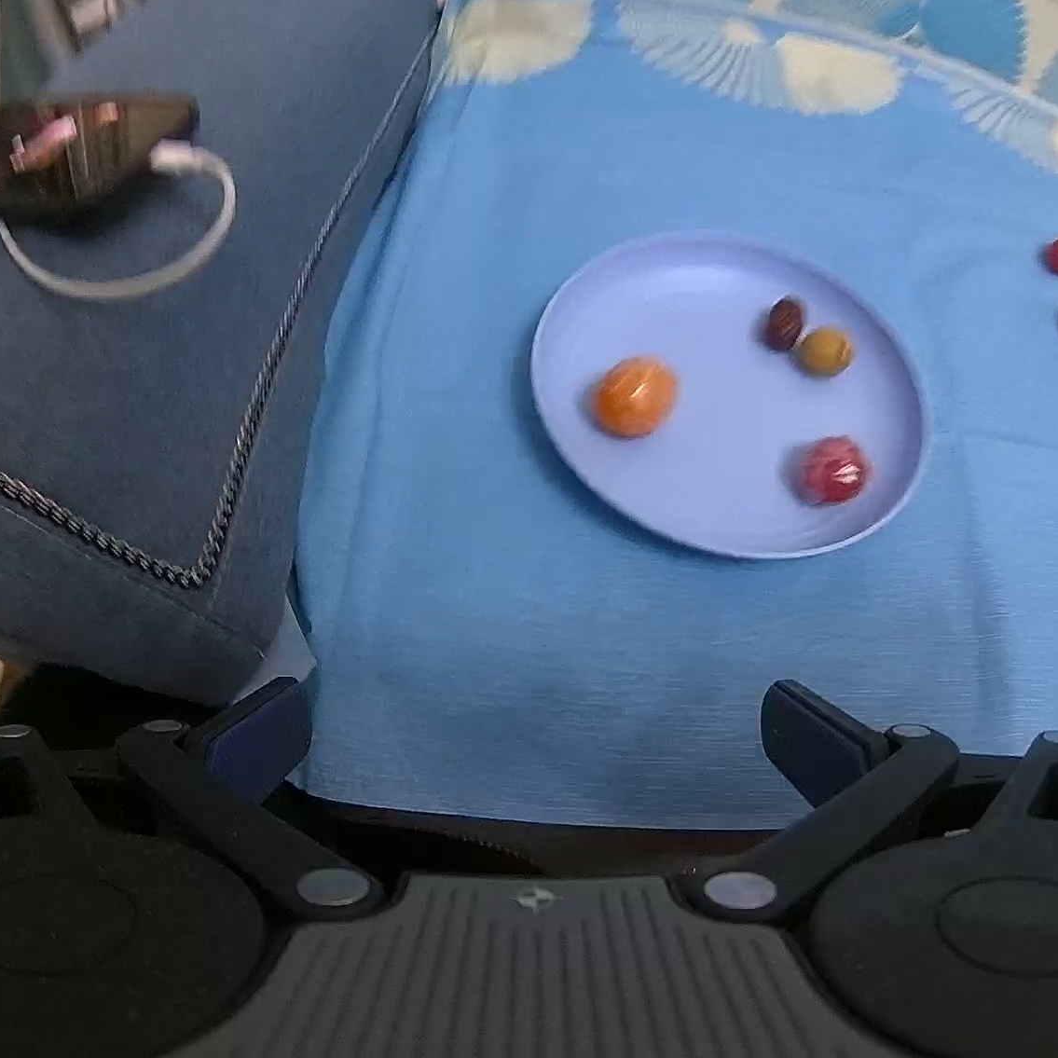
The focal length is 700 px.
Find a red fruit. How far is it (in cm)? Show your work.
Pixel: (832, 469)
Opposite edges: (815, 442), (845, 501)
Size in the image = √((845 − 815)² + (501 − 442)²) = 66 px
Real size ≈ 2.9 cm
Distance = focal length × real size / size in the image = 700 × 2.9 / 66 = 30.8 cm
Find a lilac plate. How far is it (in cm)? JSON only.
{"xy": [682, 300], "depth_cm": 35.8}
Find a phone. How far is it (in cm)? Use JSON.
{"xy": [46, 158], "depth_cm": 19.4}
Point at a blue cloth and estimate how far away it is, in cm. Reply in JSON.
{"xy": [522, 658], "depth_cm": 27.5}
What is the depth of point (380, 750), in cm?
25.7
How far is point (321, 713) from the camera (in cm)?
25.8
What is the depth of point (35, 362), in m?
0.18
